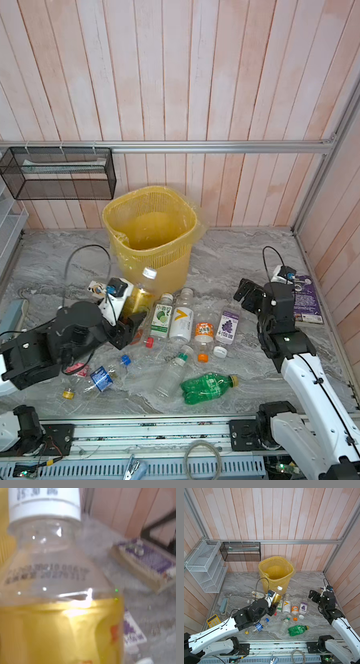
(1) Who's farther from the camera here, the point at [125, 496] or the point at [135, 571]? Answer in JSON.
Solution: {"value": "point at [125, 496]"}
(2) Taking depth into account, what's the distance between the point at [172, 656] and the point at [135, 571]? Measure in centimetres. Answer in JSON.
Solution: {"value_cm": 25.2}
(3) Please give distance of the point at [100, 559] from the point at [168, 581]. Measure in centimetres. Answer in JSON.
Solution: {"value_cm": 20.5}
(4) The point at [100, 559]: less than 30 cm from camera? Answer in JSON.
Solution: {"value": false}
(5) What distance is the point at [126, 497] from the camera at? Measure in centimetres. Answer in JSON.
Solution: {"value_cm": 77.9}
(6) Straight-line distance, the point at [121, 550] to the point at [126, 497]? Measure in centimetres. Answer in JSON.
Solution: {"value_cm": 24.3}
